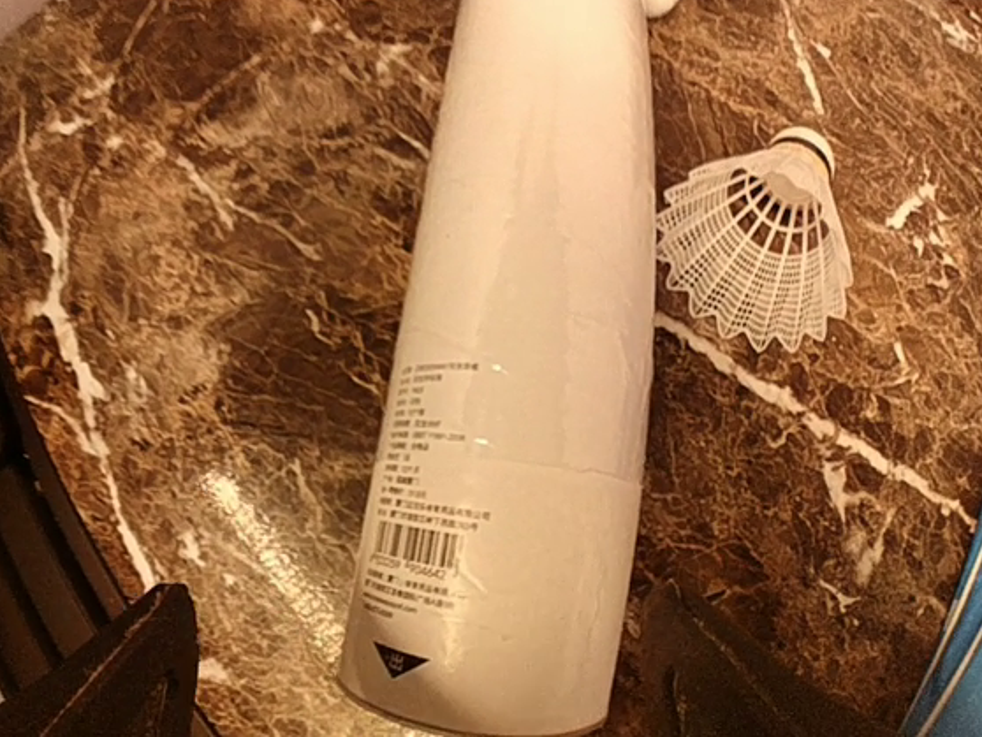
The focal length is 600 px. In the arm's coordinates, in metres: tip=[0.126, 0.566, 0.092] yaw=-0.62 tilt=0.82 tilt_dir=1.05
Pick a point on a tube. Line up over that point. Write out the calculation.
Tube: pixel (493, 570)
Where the gripper would land: (427, 612)
Offset right in the picture ≈ 0.013 m
Offset up in the picture ≈ 0.008 m
Picture right, in the arm's axes = (cos(yaw), sin(yaw)) = (cos(-0.62), sin(-0.62)) = (0.814, -0.581)
Picture up, in the arm's axes = (-sin(yaw), cos(yaw)) = (0.581, 0.814)
Move = offset right × picture right + offset up × picture up = 0.013 × (0.814, -0.581) + 0.008 × (0.581, 0.814) = (0.015, -0.001) m
Target = tip + move = (0.126, 0.566) + (0.015, -0.001) = (0.141, 0.565) m
Distance to move = √(0.015² + (-0.001)²) = 0.015 m
Lined up before moving (within 0.02 m)? 0.015 < 0.02, so yes
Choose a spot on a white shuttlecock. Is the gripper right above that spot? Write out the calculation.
White shuttlecock: pixel (752, 231)
Where the gripper would land: (427, 612)
Offset right in the picture ≈ 0.108 m
Offset up in the picture ≈ 0.108 m
Picture right, in the arm's axes = (cos(yaw), sin(yaw)) = (cos(-0.62), sin(-0.62)) = (0.814, -0.581)
Picture up, in the arm's axes = (-sin(yaw), cos(yaw)) = (0.581, 0.814)
Move = offset right × picture right + offset up × picture up = 0.108 × (0.814, -0.581) + 0.108 × (0.581, 0.814) = (0.151, 0.025) m
Target = tip + move = (0.126, 0.566) + (0.151, 0.025) = (0.277, 0.591) m
Distance to move = √(0.151² + 0.025²) = 0.153 m
Lined up (within 0.02 m)? 0.153 ≥ 0.02, so no
